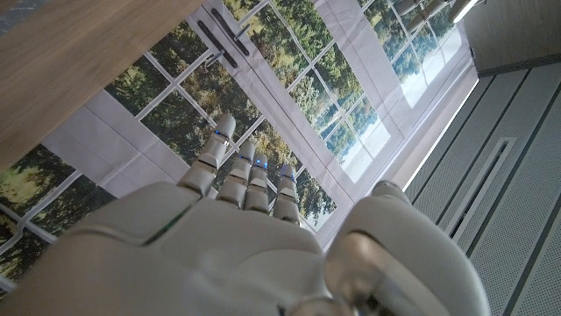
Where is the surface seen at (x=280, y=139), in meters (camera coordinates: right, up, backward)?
(-0.012, 0.073, -0.597)

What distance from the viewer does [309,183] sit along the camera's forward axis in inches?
26.03

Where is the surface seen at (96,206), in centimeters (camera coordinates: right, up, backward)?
(-42.2, -8.7, -44.0)

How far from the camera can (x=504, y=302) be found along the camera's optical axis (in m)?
0.883

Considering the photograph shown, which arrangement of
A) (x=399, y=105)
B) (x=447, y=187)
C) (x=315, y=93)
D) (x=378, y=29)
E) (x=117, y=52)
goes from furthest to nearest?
(x=447, y=187) > (x=399, y=105) > (x=378, y=29) > (x=315, y=93) > (x=117, y=52)

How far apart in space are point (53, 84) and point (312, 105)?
556 millimetres

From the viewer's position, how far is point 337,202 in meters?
0.712

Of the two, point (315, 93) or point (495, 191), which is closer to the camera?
point (315, 93)

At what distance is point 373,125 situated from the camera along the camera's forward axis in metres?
0.733

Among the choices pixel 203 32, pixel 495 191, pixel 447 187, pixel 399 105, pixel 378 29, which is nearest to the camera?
pixel 203 32

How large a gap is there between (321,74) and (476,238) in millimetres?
1251

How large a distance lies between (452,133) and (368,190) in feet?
4.554

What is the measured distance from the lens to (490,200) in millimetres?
1163

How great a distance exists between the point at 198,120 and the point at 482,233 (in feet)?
5.003

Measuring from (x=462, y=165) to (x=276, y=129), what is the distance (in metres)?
1.527

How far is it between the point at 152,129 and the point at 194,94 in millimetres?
127

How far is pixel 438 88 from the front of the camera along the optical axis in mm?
847

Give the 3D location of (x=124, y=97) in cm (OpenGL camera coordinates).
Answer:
(-36.0, 14.0, -44.1)

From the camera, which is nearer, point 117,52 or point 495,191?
point 117,52

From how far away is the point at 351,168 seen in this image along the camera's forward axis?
28.32 inches

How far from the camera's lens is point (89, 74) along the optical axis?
35.1 centimetres

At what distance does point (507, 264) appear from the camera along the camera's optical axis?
95.7 cm

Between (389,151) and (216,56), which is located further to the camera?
(389,151)
